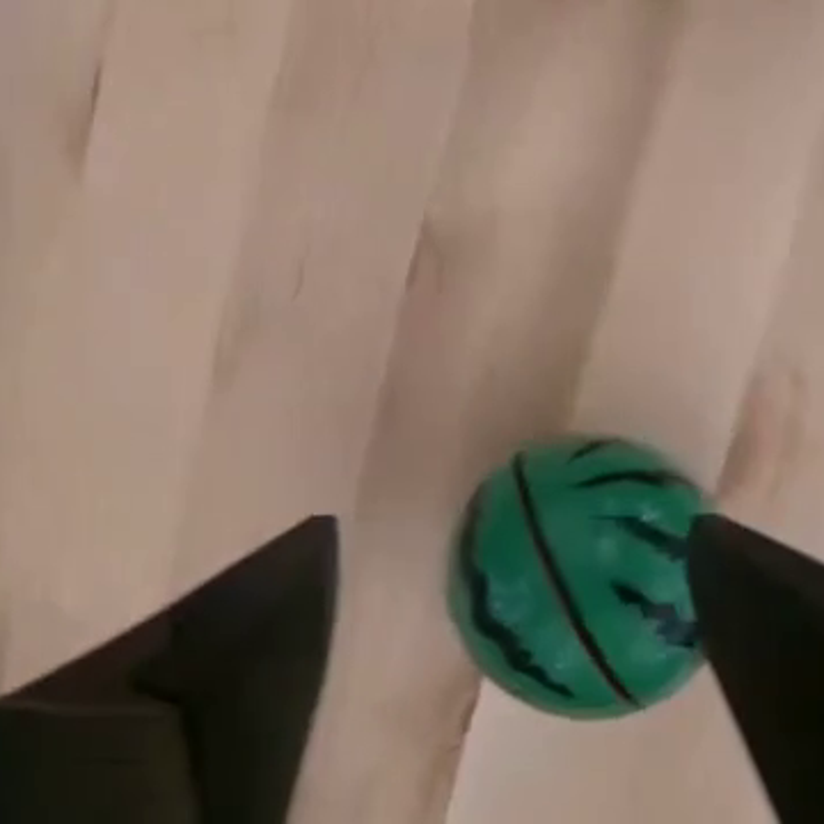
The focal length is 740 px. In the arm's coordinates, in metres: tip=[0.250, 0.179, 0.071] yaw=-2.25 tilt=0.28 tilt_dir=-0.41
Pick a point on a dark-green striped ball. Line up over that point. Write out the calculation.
Dark-green striped ball: at (580, 571)
Going straight down, the gripper lands at: (521, 491)
Offset right in the image ≈ 0.011 m
Offset up in the image ≈ -0.013 m
Image right, in the arm's axes = (cos(yaw), sin(yaw)) = (cos(-2.25), sin(-2.25)) = (-0.628, -0.778)
Image up, in the arm's axes = (-sin(yaw), cos(yaw)) = (0.778, -0.628)
Move = offset right × image right + offset up × image up = 0.011 × (-0.628, -0.778) + (-0.013) × (0.778, -0.628) = (-0.017, 0.000) m
New position = tip + move = (0.250, 0.179) + (-0.017, 0.000) = (0.233, 0.179) m
Length of the move = √((-0.017)² + 0.000²) = 0.017 m
Lined up to begin with (within 0.02 m)? 0.017 < 0.02, so yes
